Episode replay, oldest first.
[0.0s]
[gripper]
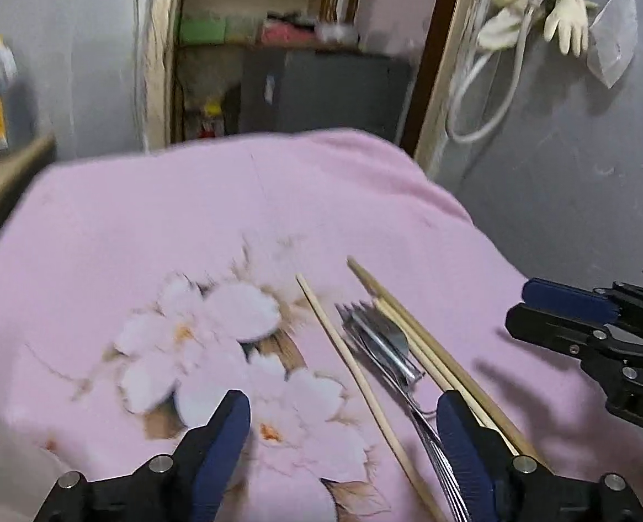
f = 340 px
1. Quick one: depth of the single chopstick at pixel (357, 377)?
7 inches
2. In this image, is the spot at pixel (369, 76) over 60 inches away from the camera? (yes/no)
No
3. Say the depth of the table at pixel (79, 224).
10 inches
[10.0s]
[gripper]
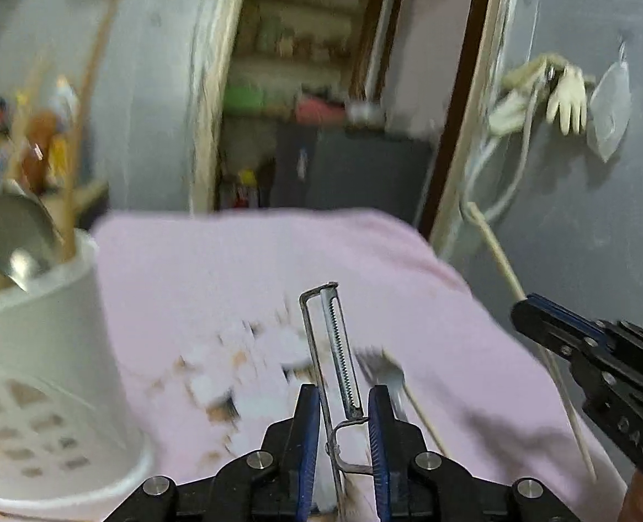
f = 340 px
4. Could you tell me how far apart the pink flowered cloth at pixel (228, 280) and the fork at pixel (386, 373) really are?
7 inches
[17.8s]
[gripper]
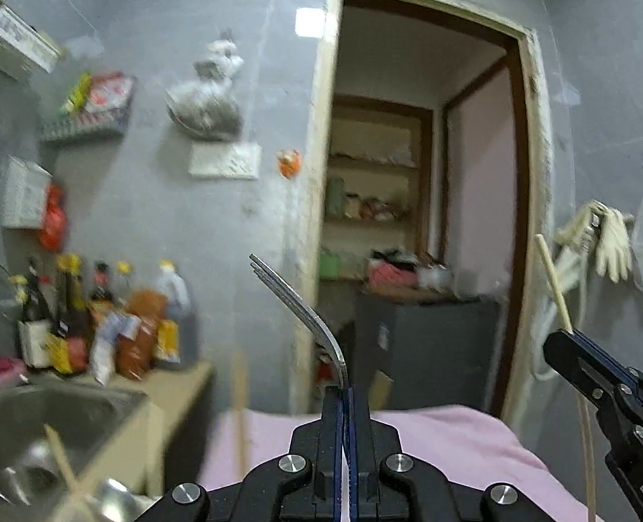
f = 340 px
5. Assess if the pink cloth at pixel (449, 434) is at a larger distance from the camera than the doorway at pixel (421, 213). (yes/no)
No
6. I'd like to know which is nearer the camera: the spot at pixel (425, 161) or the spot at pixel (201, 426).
The spot at pixel (201, 426)
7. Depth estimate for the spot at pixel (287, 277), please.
33 inches
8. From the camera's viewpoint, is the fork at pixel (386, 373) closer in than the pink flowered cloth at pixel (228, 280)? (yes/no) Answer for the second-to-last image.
Yes
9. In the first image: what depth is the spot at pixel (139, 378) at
6 inches
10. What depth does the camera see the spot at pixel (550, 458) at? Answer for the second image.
7 inches
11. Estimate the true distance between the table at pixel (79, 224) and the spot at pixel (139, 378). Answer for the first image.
7 inches
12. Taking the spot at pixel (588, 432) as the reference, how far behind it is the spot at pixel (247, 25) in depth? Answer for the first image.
53 inches
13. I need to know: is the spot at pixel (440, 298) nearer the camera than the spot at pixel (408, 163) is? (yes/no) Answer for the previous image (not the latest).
Yes
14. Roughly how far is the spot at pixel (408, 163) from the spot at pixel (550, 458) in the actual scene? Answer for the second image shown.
49 inches
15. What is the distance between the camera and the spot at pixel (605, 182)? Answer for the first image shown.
21 inches
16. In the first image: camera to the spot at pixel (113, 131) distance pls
22 inches
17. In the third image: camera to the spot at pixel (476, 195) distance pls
64 inches
